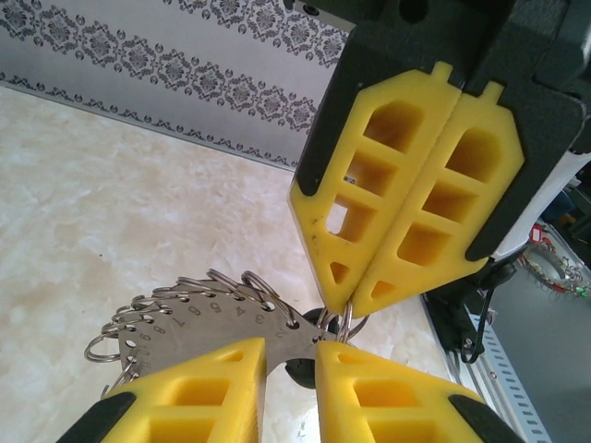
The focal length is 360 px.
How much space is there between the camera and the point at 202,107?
673 millimetres

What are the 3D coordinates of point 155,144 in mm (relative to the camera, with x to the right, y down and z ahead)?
(-213, -127, 576)

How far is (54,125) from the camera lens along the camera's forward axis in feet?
1.696

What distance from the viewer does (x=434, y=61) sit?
0.073 m

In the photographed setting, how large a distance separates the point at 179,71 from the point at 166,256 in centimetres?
36.2

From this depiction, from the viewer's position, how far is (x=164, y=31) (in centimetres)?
58.3

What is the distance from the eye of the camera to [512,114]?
75 mm

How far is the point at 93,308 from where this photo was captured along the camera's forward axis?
0.355 m

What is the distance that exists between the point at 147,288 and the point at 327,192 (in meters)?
0.358

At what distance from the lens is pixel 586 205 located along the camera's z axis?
3000mm

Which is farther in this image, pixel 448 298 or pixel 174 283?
pixel 448 298

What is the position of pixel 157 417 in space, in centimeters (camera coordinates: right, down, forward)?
(-2.2, 3.2, 5.9)

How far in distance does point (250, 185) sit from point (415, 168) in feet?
1.727

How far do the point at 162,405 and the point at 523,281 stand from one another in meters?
0.818

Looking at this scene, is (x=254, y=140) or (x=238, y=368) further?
(x=254, y=140)

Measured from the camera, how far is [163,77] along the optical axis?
24.87 inches

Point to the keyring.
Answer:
(199, 323)

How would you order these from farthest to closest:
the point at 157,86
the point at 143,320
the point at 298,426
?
1. the point at 157,86
2. the point at 298,426
3. the point at 143,320
